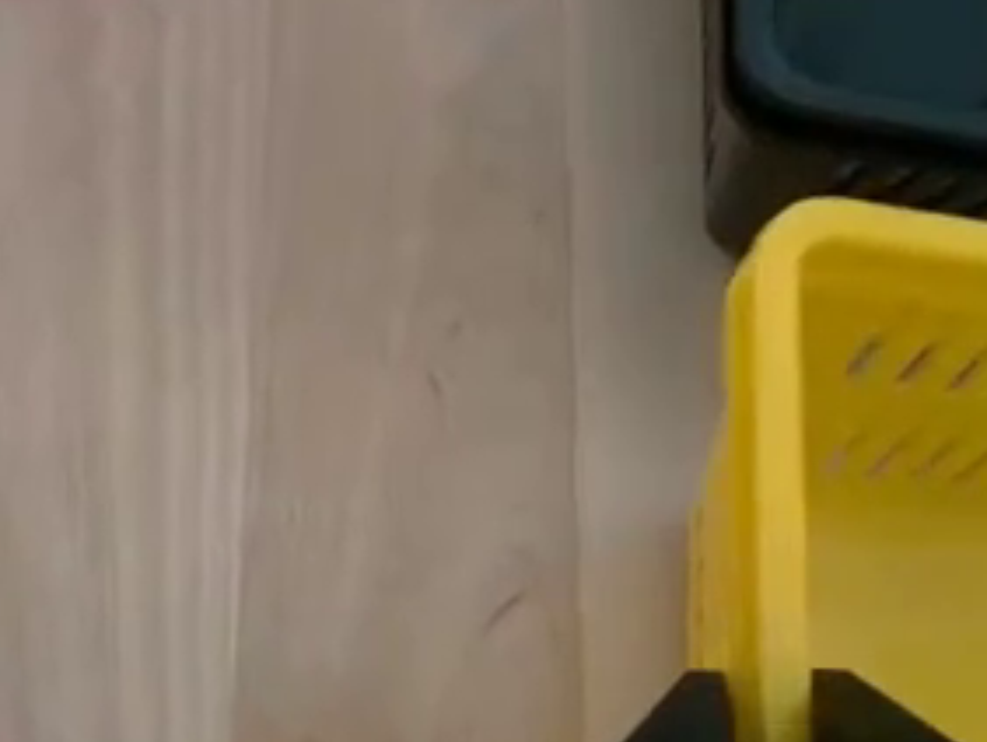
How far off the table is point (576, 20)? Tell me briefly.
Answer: Point (576, 20) is 0 mm above the table.
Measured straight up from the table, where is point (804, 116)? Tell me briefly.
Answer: Point (804, 116) is 50 mm above the table.
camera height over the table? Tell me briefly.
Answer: The lens's height over the table is 155 mm.
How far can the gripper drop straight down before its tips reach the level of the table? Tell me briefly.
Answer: The tool tip's height over the table is 51 mm.
